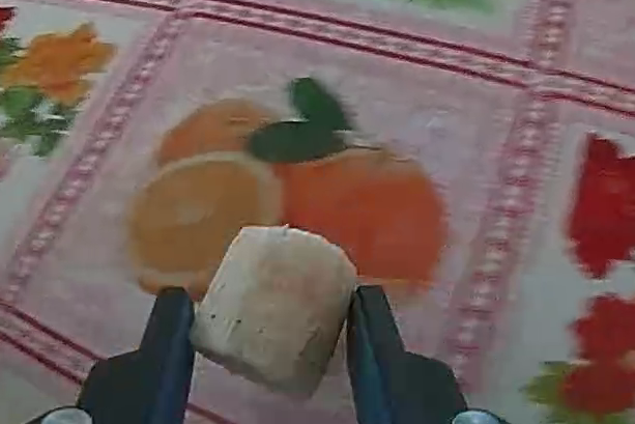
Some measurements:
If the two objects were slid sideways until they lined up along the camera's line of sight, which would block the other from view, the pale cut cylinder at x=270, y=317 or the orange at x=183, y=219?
the pale cut cylinder

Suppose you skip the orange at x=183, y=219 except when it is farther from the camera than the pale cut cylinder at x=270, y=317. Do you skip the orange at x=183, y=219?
no

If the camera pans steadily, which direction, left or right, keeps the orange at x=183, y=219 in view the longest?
left

